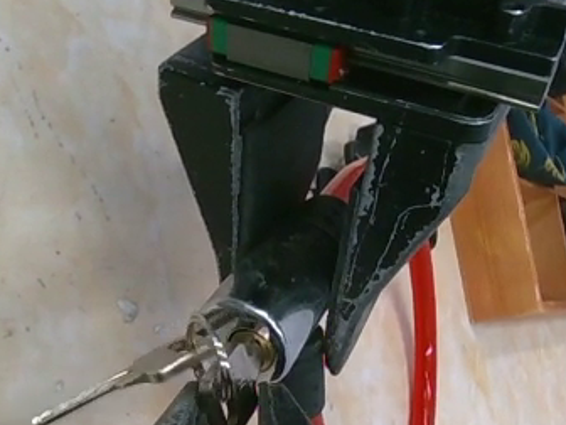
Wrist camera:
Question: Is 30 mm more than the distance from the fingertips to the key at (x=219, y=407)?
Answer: Yes.

